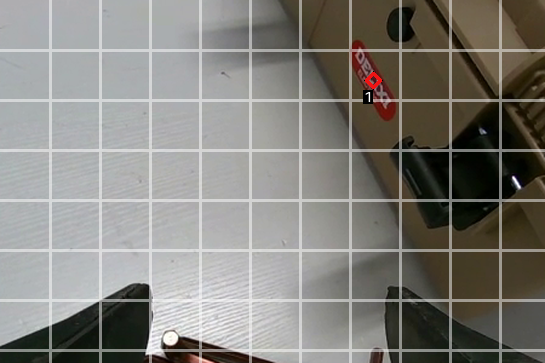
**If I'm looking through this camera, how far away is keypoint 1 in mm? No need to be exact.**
388mm

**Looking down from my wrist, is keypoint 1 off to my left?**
no

